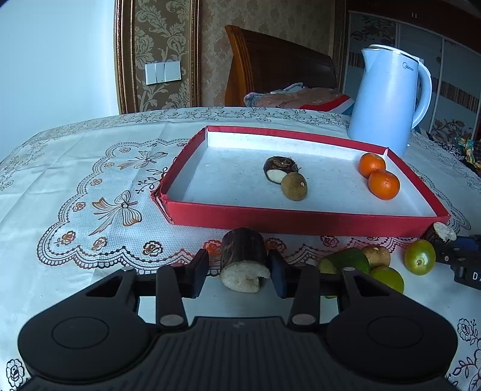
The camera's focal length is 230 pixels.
> Teleop here, how wide is the brown round fruit at 293,185 so I can set the jaws? Give it in inches. Format: JSON
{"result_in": 1.1}
> Camera distance of the tray? Give it in inches. Format: JSON
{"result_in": 10.4}
> depth of the brown round fruit at 293,185
Give it in inches. Format: JSON
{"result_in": 9.1}
